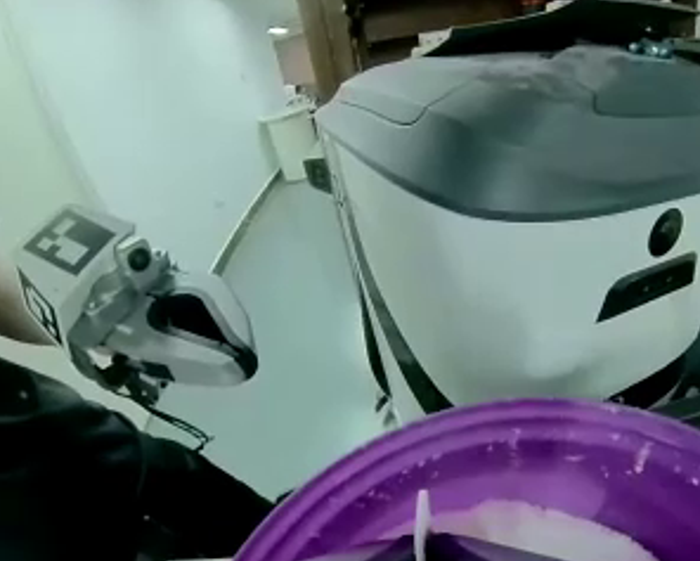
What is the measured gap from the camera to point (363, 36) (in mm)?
1337

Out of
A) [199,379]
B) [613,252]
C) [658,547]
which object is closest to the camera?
[658,547]

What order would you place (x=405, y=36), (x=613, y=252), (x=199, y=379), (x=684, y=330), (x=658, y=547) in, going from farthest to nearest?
1. (x=405, y=36)
2. (x=684, y=330)
3. (x=613, y=252)
4. (x=199, y=379)
5. (x=658, y=547)

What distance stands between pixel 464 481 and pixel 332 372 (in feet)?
4.805

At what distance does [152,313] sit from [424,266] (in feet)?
0.798

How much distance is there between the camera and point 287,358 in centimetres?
168.8

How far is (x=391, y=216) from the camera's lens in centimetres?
36.4

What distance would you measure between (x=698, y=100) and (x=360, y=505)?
419mm

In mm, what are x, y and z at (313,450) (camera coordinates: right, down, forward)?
(-156, 618, 1239)

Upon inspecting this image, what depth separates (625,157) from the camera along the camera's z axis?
0.247 m

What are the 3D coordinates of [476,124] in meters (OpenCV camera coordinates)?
(0.095, -0.128, 0.272)

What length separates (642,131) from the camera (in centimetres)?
23.9

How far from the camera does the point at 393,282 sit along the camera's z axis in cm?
44.7

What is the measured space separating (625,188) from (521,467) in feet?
0.935

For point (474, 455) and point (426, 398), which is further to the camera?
point (426, 398)

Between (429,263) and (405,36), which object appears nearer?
(429,263)

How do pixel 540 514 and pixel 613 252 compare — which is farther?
pixel 613 252

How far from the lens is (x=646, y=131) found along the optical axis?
0.785 feet

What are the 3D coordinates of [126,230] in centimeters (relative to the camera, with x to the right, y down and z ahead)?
(-17.6, -4.4, 27.7)

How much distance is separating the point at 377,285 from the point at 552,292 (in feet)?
0.850

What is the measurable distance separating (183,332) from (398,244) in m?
0.225

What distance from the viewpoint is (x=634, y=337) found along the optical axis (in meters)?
0.342

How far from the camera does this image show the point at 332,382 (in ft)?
4.852
